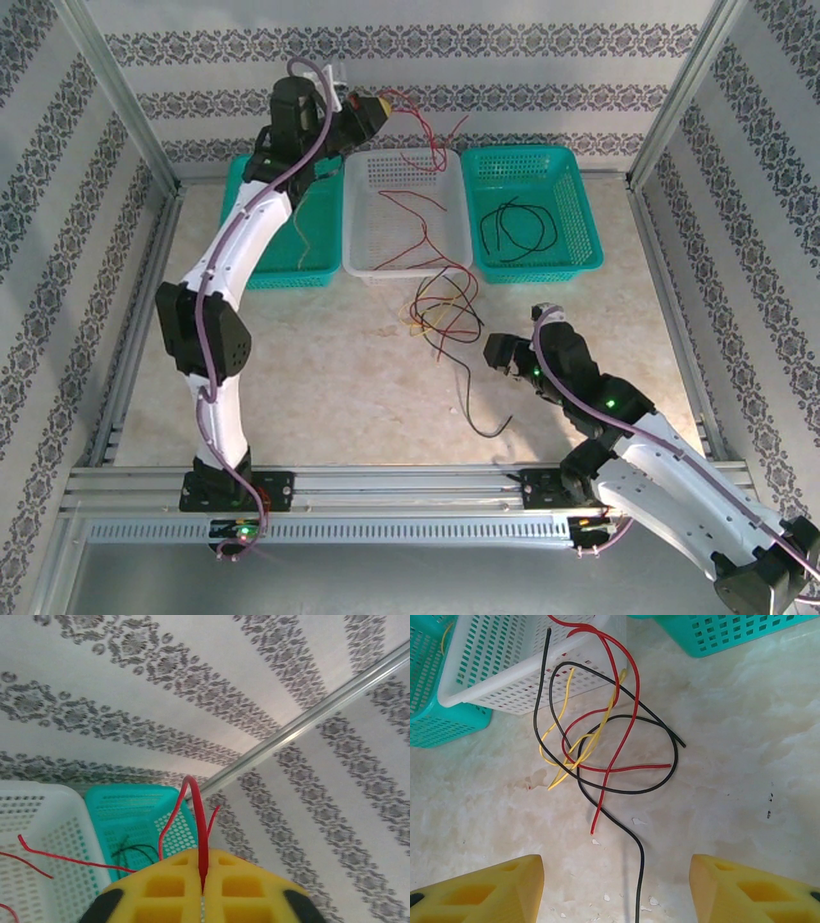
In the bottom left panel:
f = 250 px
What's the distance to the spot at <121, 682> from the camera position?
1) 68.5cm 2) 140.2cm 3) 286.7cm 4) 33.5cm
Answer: 4) 33.5cm
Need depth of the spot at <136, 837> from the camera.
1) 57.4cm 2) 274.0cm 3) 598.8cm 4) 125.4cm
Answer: 1) 57.4cm
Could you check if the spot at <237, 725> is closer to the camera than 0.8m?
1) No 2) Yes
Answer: 2) Yes
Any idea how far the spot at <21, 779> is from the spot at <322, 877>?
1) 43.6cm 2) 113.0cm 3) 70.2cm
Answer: 3) 70.2cm
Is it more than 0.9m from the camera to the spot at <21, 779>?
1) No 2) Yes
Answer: 1) No
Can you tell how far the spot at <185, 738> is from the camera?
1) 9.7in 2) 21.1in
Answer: 2) 21.1in
